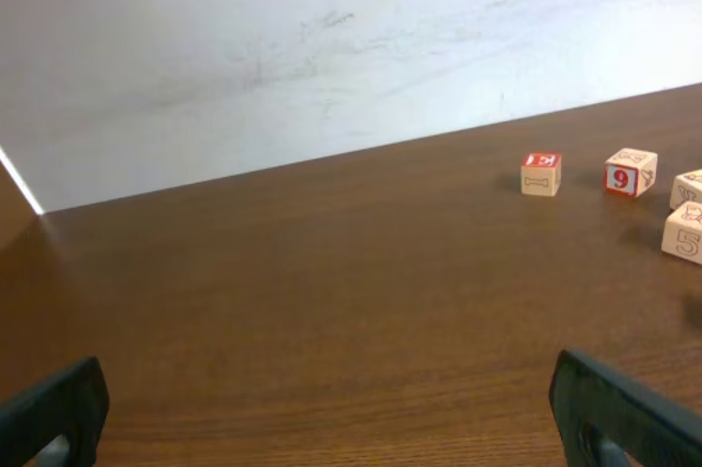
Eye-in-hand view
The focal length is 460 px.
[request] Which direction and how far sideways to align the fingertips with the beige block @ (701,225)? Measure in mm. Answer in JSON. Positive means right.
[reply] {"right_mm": 249}
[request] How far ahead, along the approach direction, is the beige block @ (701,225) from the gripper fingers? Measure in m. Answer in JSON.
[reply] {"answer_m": 0.199}
